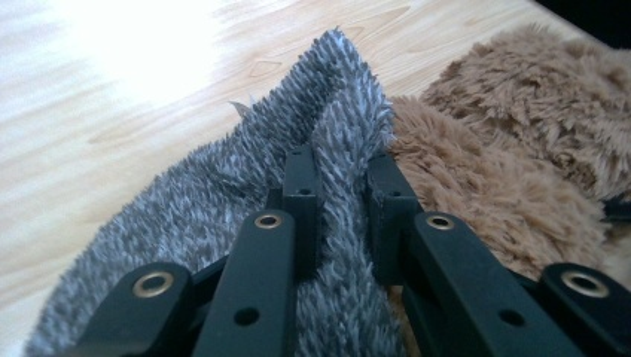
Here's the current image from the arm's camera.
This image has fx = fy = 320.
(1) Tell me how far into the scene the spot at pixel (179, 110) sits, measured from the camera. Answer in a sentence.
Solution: I'd estimate 9.4 inches.
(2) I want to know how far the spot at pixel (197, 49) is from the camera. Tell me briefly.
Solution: Depth: 10.8 inches.
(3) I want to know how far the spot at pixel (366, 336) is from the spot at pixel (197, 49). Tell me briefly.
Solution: Around 10.7 inches, point to point.
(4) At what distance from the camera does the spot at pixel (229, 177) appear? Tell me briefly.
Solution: Estimated at 5.7 inches.
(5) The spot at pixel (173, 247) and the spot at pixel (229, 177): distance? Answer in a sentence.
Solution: I'd say 1.5 inches.
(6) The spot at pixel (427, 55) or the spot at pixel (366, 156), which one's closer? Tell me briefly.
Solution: The spot at pixel (366, 156), I think.
